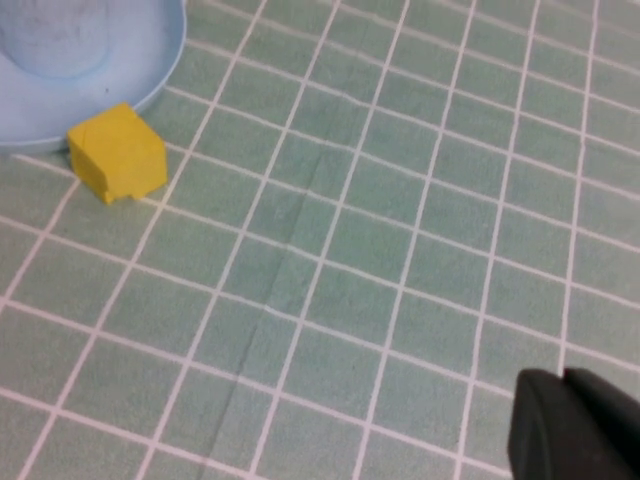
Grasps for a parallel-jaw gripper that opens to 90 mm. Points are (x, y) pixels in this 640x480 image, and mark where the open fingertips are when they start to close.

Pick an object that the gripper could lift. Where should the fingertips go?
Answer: [[69, 214], [164, 120]]

